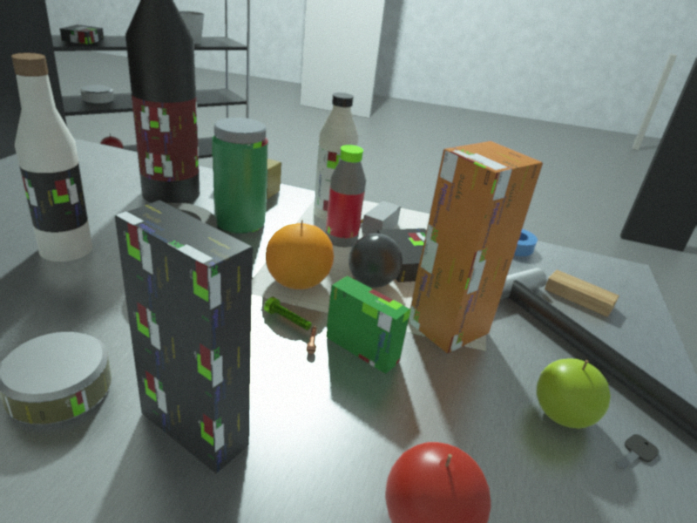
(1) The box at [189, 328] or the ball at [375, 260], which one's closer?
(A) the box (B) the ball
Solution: A
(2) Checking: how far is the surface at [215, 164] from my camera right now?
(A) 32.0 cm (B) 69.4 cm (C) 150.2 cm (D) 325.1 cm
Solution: B
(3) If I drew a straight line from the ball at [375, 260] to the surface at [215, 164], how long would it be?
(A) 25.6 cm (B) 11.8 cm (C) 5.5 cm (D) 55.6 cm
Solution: A
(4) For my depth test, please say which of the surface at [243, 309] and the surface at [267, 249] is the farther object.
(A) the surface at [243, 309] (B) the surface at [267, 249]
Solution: B
